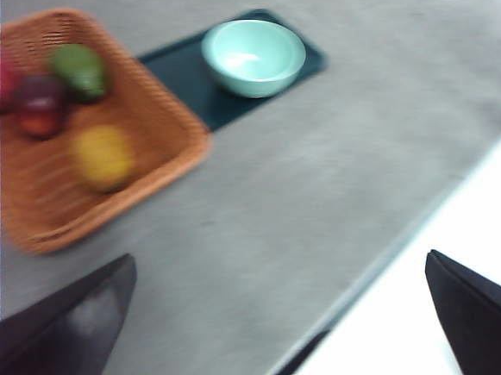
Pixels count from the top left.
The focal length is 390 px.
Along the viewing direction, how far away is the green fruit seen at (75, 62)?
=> 44.0 centimeters.
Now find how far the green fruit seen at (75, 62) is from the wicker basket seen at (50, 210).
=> 16.8 centimeters.
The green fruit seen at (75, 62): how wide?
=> 4.9 centimeters.
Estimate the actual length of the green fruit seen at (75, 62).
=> 7.3 centimeters.
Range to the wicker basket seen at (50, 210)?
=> 39.1 centimeters.
